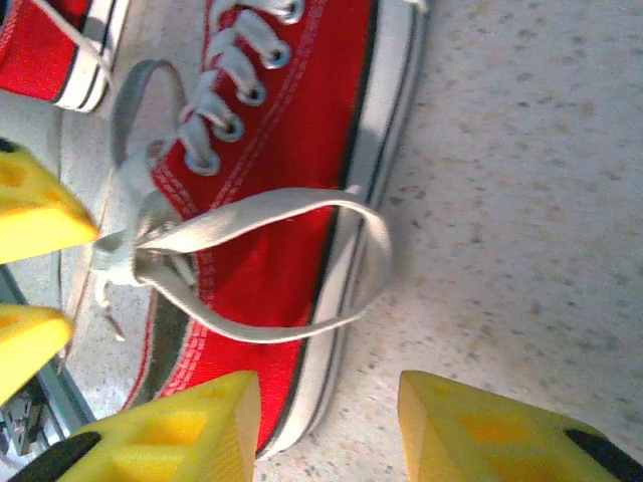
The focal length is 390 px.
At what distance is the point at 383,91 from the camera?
0.393 feet

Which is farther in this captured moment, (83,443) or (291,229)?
(291,229)

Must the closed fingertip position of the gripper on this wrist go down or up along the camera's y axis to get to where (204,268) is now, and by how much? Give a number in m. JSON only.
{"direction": "up", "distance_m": 0.028}

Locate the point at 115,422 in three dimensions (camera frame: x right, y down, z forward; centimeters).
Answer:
(-3.6, 3.1, 6.7)

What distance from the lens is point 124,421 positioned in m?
0.07

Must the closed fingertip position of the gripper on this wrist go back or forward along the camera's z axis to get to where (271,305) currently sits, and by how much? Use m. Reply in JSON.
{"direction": "forward", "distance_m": 0.033}

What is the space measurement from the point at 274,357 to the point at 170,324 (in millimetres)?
37

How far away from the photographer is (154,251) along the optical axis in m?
0.11

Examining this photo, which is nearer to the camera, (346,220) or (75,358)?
(346,220)

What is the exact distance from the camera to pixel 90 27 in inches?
10.60

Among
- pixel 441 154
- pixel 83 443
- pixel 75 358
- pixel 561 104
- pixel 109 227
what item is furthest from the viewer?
pixel 75 358

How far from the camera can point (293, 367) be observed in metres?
0.13

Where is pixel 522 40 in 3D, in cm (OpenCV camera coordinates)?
(6.0, -6.1, 11.7)

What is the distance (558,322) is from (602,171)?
1.68 inches

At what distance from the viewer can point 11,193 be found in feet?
0.43

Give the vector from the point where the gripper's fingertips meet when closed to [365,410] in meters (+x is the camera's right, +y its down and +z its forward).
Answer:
(0.014, 0.027, 0.053)

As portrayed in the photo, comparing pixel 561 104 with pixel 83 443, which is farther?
pixel 561 104

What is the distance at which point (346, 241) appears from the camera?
0.437ft

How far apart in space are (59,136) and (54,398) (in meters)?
0.24

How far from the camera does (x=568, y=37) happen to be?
0.360 ft

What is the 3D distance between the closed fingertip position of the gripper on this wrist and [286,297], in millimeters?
40

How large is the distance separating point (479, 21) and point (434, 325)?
10.0cm

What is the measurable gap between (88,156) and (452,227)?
1.002 ft

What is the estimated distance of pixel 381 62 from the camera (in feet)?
0.39

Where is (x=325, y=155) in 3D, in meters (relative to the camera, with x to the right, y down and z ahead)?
(0.001, -0.028, 0.123)

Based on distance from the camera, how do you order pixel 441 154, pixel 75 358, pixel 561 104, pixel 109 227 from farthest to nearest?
pixel 75 358
pixel 109 227
pixel 441 154
pixel 561 104

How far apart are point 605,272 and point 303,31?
11.3 cm
